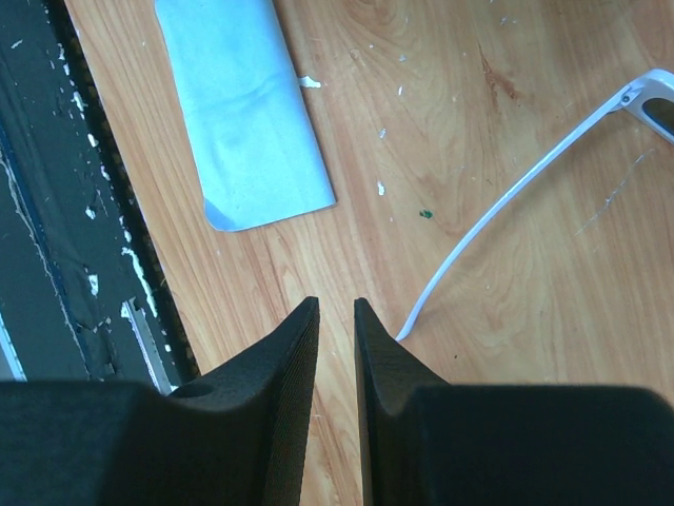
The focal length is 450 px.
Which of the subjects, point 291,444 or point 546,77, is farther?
point 546,77

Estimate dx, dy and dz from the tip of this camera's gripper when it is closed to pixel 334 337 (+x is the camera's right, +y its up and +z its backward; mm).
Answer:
(-1, -27, -94)

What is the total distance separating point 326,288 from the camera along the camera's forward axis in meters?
0.240

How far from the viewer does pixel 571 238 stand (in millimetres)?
201

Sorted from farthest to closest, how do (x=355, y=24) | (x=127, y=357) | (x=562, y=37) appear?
1. (x=127, y=357)
2. (x=355, y=24)
3. (x=562, y=37)

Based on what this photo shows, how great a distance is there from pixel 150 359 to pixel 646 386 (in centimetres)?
27.0

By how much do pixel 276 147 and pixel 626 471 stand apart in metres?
0.220

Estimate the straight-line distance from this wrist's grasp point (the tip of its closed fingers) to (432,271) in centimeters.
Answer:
8.8

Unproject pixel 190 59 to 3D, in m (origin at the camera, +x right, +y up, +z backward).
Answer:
(-0.076, 0.101, -0.237)

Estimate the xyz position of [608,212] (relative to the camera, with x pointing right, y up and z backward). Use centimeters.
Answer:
(12.0, 1.8, -19.5)

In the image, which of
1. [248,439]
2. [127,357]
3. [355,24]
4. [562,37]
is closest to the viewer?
[248,439]

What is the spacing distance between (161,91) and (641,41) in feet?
0.755

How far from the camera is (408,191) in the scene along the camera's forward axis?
8.60 inches

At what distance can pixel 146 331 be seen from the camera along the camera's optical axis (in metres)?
0.280

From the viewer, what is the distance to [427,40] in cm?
20.4

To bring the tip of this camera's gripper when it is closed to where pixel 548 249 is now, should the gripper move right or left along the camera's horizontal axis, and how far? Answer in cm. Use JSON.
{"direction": "right", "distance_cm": 9.8}

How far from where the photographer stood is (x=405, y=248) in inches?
8.81

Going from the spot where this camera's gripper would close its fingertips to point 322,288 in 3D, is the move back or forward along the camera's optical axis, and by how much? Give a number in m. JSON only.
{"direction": "forward", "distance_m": 0.091}

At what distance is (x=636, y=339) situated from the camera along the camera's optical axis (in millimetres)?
201

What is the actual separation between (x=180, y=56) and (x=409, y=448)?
9.86 inches

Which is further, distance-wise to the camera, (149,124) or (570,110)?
(149,124)

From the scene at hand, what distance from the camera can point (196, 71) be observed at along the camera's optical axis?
0.780 ft

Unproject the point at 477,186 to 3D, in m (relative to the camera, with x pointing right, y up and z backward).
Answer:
(0.066, 0.031, -0.209)

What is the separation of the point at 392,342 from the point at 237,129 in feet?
0.558

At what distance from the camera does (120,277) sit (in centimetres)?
27.8

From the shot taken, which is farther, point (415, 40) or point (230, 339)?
point (230, 339)

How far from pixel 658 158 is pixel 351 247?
0.466 feet
